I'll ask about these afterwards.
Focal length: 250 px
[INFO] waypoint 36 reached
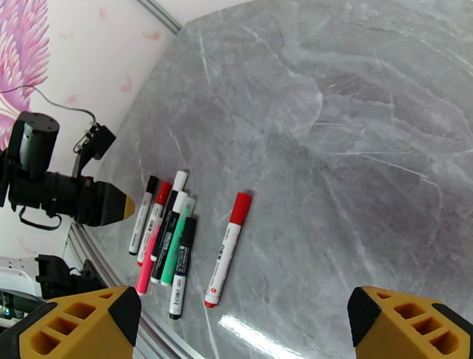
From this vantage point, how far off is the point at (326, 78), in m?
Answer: 0.310 metres
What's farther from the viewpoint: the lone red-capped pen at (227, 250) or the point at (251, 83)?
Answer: the point at (251, 83)
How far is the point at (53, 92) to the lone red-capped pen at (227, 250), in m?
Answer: 0.640 metres
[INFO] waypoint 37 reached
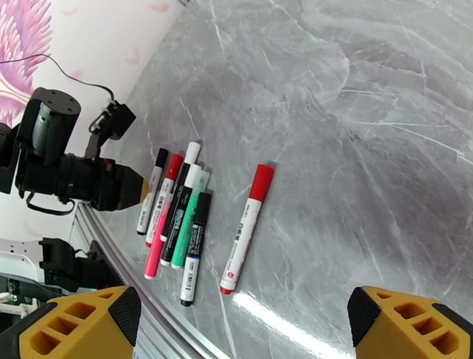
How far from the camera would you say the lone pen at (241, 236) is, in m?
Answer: 0.255 metres
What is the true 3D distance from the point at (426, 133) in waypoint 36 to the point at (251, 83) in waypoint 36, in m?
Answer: 0.278 metres
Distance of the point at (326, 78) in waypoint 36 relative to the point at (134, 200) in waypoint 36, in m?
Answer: 0.394 metres
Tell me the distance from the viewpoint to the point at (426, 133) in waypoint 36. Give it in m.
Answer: 0.211 metres
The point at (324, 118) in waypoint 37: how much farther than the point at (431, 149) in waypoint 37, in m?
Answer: 0.076 metres
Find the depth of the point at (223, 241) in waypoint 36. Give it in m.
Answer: 0.287 metres
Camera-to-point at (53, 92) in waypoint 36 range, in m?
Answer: 0.496 metres
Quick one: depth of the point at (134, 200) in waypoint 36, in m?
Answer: 0.449 metres
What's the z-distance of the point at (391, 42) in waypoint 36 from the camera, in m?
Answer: 0.268 metres
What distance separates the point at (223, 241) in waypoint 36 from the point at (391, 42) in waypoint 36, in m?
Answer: 0.362 metres
